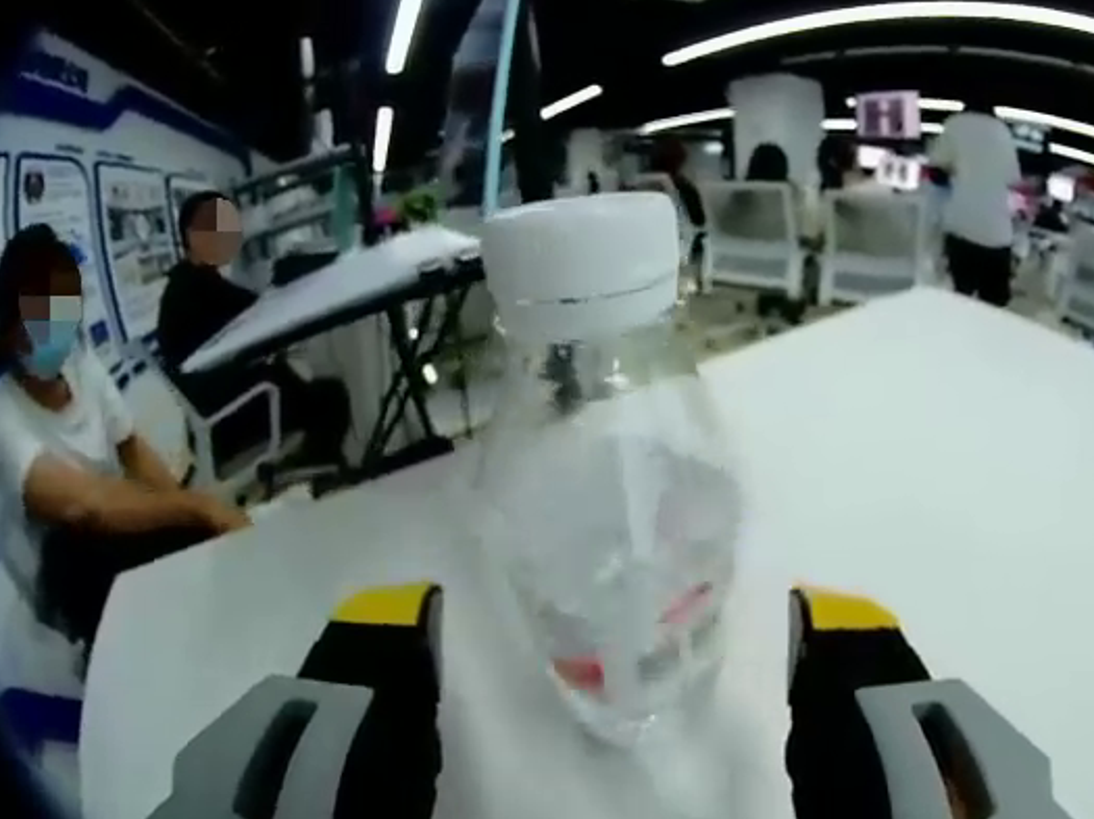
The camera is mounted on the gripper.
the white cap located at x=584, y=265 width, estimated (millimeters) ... 21
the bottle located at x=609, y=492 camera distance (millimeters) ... 75
